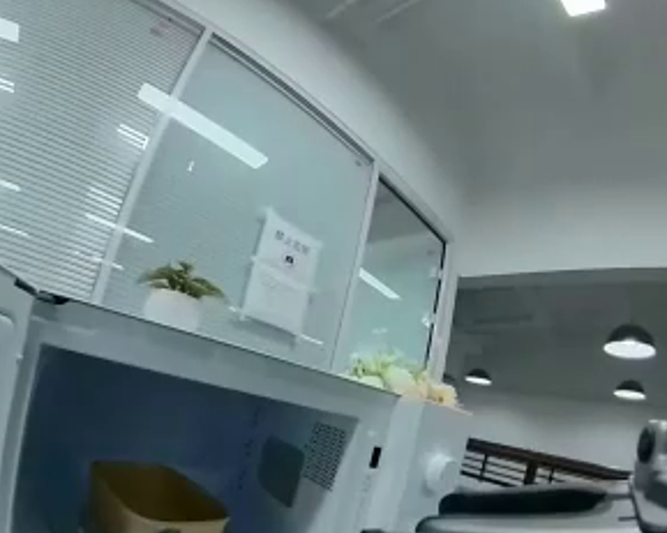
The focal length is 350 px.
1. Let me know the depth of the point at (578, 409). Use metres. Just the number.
3.93
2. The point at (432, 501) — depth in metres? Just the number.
0.31
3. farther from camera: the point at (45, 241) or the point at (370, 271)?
point at (370, 271)
